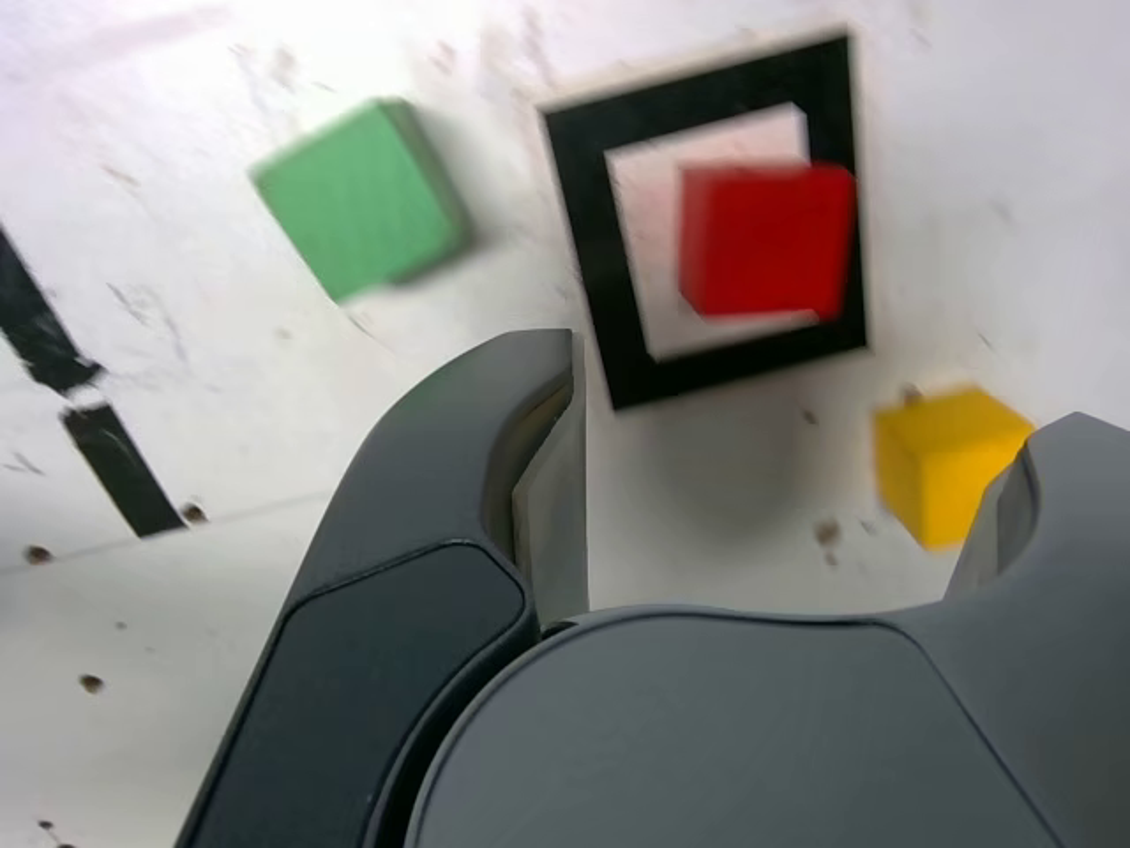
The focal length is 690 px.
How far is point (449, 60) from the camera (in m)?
0.199
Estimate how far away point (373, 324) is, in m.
0.232
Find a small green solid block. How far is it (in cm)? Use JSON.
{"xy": [362, 198], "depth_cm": 17.9}
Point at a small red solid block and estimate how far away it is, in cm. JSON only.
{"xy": [767, 230], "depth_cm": 18.6}
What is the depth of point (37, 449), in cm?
24.5
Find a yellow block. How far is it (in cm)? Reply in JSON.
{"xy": [943, 446], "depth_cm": 23.0}
